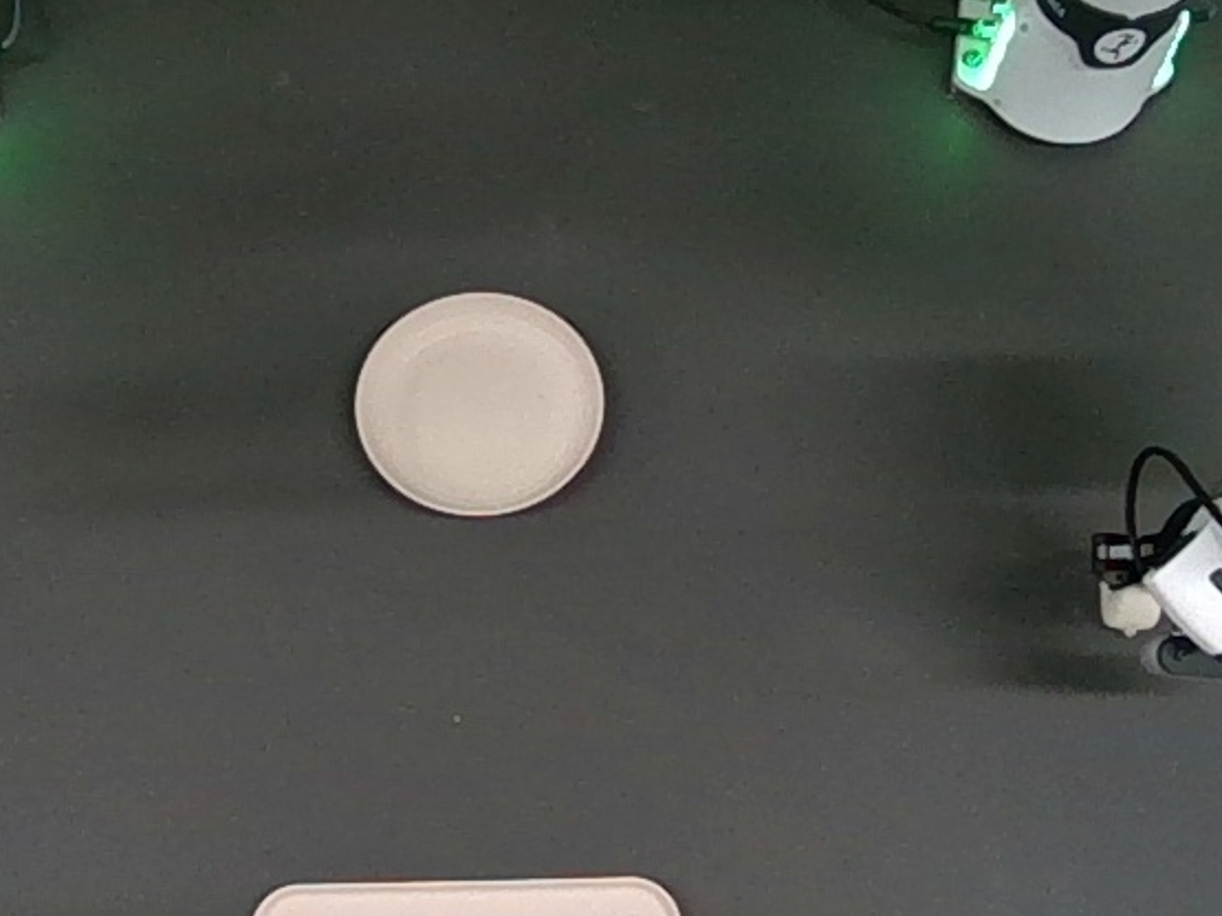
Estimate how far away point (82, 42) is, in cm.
130.8
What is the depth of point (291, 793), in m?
1.062
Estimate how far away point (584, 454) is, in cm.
113.0
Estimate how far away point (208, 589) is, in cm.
112.3
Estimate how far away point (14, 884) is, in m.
1.047
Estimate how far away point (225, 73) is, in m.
1.283
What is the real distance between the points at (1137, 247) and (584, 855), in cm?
68.4
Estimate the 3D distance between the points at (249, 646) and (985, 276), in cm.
67.3
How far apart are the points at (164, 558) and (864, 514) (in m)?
0.548
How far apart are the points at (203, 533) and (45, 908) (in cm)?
30.7
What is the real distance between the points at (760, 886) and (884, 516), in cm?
30.6
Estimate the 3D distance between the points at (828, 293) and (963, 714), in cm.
36.6
